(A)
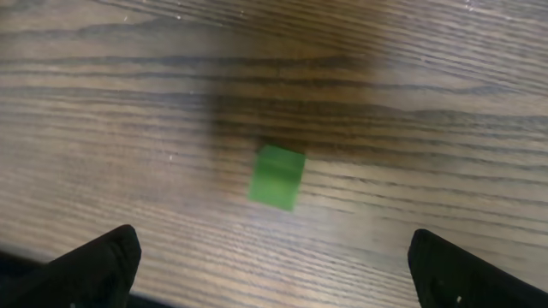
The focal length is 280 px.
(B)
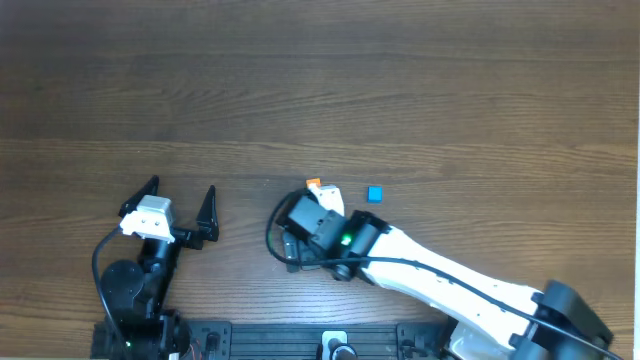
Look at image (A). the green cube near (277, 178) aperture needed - 2.5 cm.
